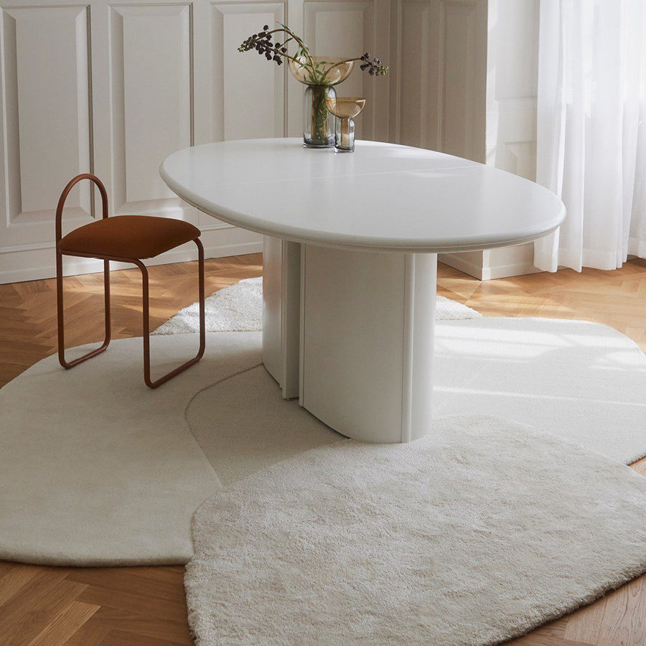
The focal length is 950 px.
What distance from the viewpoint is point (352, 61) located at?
304 cm

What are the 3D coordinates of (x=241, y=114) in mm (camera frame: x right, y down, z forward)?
(-384, -984, 4477)

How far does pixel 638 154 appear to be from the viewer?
4.21 meters

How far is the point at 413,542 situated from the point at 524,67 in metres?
2.59

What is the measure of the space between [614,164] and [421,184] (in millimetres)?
1801

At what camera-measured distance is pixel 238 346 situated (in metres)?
3.31

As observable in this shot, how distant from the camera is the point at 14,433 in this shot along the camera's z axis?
262 centimetres

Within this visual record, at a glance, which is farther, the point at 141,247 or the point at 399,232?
the point at 141,247

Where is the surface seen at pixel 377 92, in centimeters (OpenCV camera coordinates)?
(28, -116, 477)

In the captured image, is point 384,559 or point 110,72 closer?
point 384,559

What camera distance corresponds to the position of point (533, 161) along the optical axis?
416 centimetres

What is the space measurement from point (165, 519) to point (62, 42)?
2509 mm

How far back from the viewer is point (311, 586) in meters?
1.92

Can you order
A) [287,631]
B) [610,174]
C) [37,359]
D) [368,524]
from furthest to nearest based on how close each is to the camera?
[610,174]
[37,359]
[368,524]
[287,631]

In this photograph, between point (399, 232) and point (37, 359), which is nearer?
point (399, 232)

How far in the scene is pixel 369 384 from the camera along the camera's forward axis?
2.52 m

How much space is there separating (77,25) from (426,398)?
240 centimetres

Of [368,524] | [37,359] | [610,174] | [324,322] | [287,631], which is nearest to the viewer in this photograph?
[287,631]

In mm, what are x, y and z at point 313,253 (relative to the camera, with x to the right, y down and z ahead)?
(-27, -190, 2602)

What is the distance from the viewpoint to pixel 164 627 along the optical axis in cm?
183

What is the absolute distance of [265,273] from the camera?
305 cm

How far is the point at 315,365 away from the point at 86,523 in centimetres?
80

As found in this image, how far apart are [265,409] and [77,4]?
214 centimetres
